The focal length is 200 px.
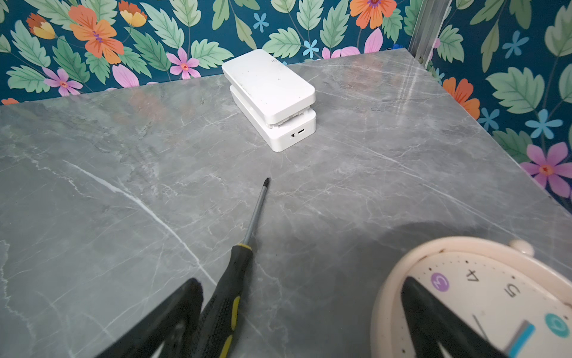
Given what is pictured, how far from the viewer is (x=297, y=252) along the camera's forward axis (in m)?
0.173

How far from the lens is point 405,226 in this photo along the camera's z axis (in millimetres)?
178

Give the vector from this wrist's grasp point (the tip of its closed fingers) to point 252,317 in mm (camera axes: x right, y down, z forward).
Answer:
(-33, 50, 54)

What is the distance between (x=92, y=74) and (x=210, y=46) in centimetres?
23.4

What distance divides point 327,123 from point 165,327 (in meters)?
0.243

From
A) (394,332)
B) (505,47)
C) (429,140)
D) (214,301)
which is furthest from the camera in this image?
(505,47)

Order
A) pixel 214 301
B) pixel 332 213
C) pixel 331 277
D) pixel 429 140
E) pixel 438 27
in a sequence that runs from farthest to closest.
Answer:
1. pixel 438 27
2. pixel 429 140
3. pixel 332 213
4. pixel 331 277
5. pixel 214 301

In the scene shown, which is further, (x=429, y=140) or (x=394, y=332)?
(x=429, y=140)

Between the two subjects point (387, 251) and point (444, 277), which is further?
point (387, 251)

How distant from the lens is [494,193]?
18.9cm

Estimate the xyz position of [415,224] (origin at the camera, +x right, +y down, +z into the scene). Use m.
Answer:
(0.103, 0.043, 0.178)

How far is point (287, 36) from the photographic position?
1.165 ft

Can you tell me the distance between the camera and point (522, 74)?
0.247 meters

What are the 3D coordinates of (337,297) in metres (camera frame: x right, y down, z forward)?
(0.029, 0.088, 0.151)

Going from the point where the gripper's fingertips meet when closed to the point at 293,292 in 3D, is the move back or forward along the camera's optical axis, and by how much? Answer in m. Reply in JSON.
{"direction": "forward", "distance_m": 0.061}

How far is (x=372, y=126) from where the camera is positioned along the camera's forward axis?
0.842 feet

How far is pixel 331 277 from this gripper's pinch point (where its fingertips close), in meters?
0.075

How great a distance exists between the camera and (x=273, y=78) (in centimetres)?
23.3

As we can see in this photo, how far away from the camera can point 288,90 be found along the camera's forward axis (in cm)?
22.1

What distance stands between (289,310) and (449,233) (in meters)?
0.145

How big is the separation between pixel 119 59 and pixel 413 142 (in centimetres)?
50.4

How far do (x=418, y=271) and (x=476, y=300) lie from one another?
0.032 meters

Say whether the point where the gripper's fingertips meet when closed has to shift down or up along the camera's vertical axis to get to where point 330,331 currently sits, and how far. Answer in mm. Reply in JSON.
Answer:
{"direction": "down", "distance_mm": 52}

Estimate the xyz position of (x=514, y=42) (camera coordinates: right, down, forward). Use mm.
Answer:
(271, -154, 252)

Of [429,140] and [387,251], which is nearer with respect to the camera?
[387,251]

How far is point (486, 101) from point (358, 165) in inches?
9.37

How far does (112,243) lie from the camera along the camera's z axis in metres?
0.191
